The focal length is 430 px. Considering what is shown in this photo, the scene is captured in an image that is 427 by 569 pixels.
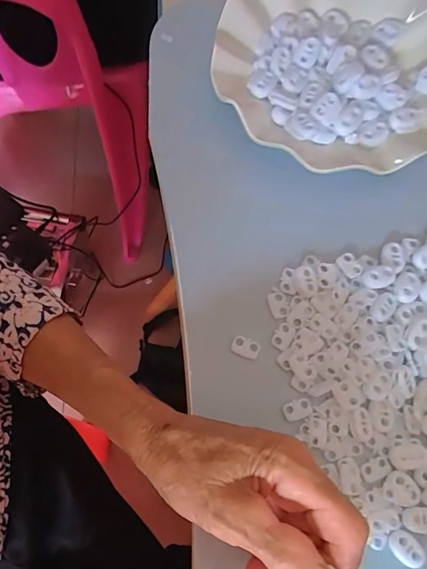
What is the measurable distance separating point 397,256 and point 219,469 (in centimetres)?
20.5

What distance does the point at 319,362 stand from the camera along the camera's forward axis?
0.941ft

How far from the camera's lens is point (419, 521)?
0.251 m

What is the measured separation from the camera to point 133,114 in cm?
83.1

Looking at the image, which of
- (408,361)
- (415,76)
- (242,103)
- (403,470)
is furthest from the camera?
(415,76)

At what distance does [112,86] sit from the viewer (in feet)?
2.576

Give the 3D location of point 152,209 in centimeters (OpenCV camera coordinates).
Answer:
(-15.0, -15.5, 102.5)

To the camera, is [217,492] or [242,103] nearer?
[217,492]

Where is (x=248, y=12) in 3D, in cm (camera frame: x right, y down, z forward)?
(1.9, -19.4, 38.2)

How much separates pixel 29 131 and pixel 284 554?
1.433 meters

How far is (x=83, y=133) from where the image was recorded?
1213mm

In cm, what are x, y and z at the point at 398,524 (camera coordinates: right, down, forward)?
(10.9, 14.5, 25.0)

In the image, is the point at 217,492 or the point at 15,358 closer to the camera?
the point at 217,492

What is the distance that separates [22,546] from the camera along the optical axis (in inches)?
11.75

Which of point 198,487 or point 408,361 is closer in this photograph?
point 198,487

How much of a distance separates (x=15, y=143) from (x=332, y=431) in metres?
1.428

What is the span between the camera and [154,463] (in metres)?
0.203

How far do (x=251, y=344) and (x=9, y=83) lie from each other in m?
0.699

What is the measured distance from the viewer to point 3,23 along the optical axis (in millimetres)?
671

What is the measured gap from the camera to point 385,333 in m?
0.300

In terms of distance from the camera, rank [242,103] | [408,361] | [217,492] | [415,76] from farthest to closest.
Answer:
[415,76]
[242,103]
[408,361]
[217,492]

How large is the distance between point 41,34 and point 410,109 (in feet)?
1.833

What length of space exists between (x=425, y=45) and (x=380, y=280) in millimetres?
193
